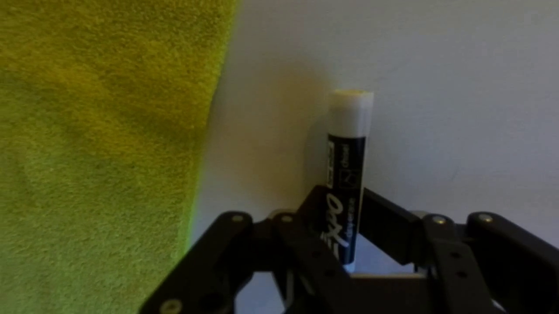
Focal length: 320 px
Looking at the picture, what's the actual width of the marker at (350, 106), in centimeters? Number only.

1.5

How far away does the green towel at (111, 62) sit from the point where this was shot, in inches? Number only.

6.1

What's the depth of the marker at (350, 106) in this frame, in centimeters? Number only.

13.3

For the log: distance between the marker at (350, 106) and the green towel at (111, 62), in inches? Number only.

4.6

